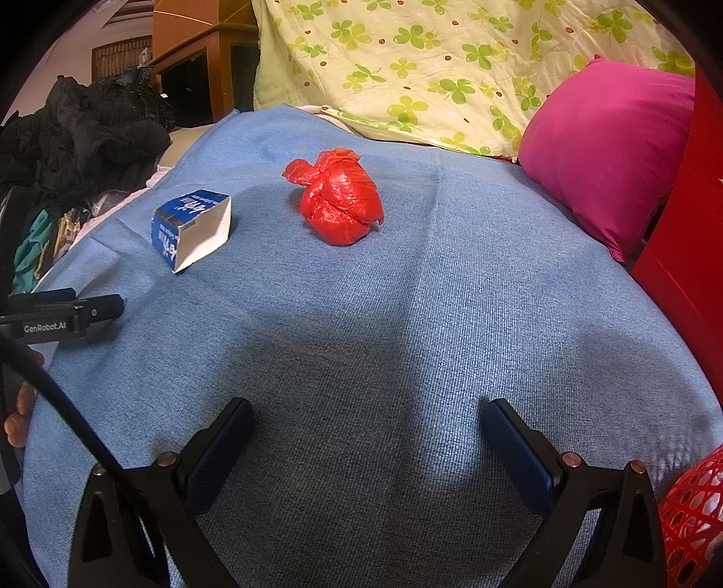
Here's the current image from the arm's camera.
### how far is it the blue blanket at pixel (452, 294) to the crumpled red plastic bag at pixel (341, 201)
The estimated distance from the crumpled red plastic bag at pixel (341, 201) to the blue blanket at pixel (452, 294) is 3.6 in.

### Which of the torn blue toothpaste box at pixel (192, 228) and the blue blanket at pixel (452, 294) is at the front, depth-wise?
Between the torn blue toothpaste box at pixel (192, 228) and the blue blanket at pixel (452, 294), the lens is nearest to the blue blanket.

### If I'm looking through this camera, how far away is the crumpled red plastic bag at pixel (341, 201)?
The photo places the crumpled red plastic bag at pixel (341, 201) at a depth of 6.7 in.

